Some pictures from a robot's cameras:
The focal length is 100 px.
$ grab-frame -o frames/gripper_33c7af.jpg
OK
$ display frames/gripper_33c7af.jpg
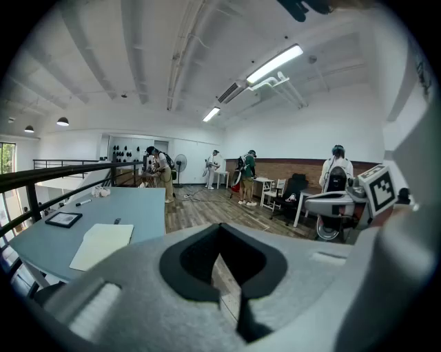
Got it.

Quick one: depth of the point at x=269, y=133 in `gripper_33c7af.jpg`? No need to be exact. Roughly 10 feet.
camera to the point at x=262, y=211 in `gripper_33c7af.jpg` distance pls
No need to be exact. Roughly 8 feet.
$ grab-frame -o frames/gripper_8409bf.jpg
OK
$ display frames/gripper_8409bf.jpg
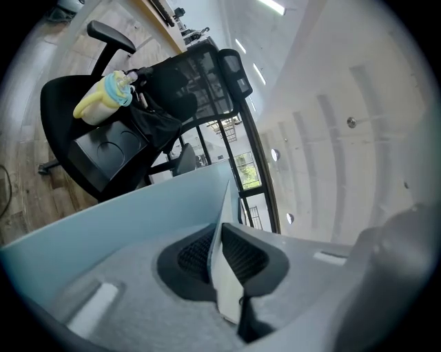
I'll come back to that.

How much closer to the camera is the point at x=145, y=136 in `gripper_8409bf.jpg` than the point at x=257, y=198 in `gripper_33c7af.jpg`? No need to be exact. 10 feet.
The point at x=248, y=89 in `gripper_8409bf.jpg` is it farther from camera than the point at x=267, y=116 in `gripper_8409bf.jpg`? No.
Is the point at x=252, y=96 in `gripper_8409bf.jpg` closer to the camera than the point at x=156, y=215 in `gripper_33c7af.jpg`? No.
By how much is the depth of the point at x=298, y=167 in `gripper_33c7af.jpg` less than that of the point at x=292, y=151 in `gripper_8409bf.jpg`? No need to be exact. 6 feet.
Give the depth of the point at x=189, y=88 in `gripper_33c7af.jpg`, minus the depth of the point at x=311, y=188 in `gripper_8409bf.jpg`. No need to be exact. -3 feet.
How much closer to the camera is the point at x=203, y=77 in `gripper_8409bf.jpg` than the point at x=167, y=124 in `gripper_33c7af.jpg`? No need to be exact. 12 feet.
